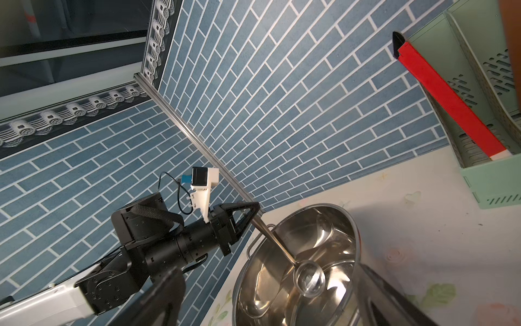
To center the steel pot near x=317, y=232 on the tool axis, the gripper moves 12.4 centimeters to the right and 22.6 centimeters down.
